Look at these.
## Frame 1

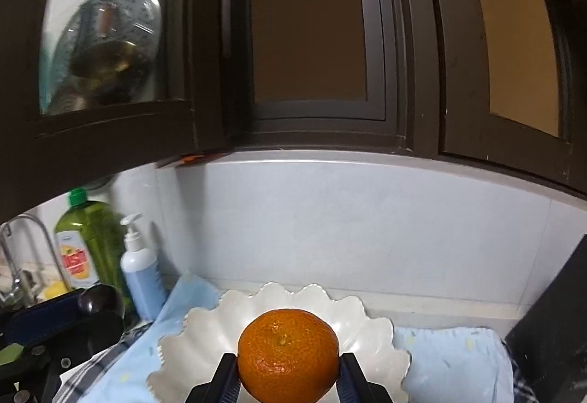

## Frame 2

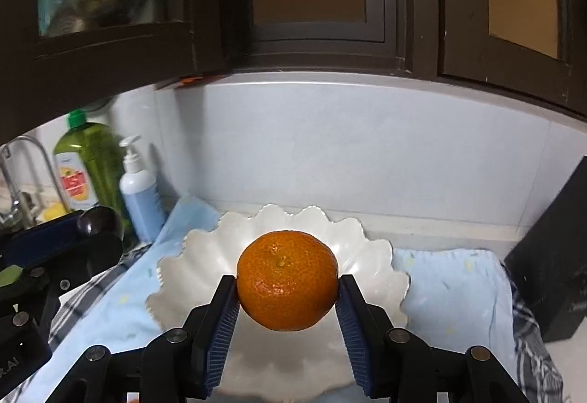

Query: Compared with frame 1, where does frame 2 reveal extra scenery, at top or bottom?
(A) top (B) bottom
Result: B
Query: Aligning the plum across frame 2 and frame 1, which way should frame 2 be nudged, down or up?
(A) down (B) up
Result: A
